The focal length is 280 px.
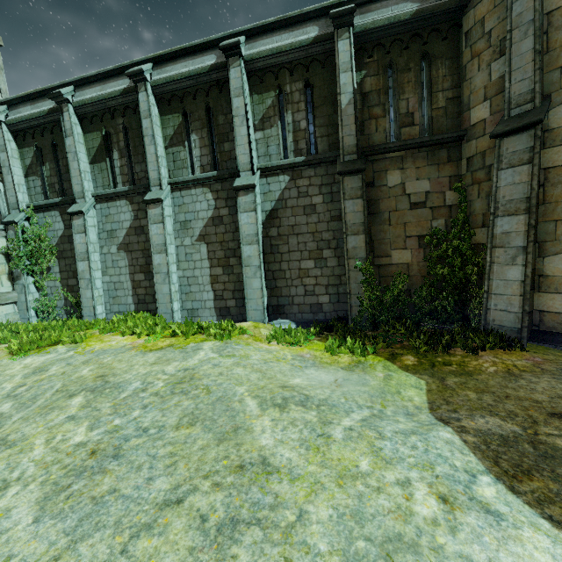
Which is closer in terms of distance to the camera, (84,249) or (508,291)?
(508,291)

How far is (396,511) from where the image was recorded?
2.61 meters

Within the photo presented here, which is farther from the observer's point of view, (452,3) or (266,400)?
(452,3)

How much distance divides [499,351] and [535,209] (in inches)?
136

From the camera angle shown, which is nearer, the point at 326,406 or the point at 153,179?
the point at 326,406

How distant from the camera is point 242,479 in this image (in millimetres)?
3072

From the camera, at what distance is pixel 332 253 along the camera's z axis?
9773mm

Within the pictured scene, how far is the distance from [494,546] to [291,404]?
2.75m

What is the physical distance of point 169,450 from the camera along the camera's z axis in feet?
11.9

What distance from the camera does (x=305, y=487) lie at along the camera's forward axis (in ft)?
9.52

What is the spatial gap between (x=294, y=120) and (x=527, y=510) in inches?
421

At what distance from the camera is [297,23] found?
922 cm

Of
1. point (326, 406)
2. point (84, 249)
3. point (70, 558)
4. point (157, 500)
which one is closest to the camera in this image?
point (70, 558)

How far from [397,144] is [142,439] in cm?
1002

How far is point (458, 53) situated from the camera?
8.43 meters

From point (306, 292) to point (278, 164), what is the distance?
4639 mm

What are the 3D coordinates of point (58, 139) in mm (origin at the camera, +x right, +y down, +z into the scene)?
(-9581, -6104, 12094)

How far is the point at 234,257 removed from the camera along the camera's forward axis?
10648 mm

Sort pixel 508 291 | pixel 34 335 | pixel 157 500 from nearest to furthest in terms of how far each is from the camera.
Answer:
pixel 157 500, pixel 508 291, pixel 34 335

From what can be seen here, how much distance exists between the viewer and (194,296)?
1114cm

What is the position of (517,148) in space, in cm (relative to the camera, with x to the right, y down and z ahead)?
(579, -323, 688)

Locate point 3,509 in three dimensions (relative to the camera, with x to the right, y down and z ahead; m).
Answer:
(-2.94, 2.42, 2.98)

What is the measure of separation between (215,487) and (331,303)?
7.43 meters
